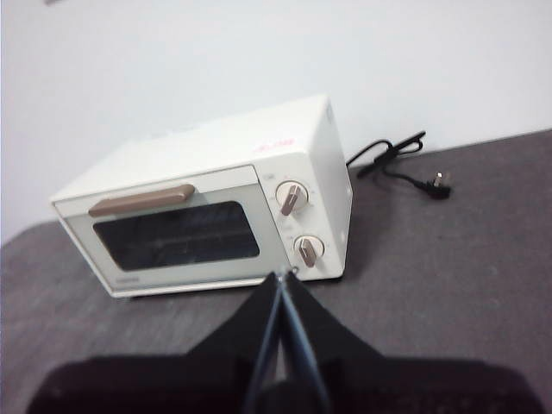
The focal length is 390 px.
Input: How much do the fingers need to go left or right to get in line with the handle located at (171, 196)?
Output: The horizontal offset in the image from the tool tip to the handle located at (171, 196) is 12.5 cm to the left.
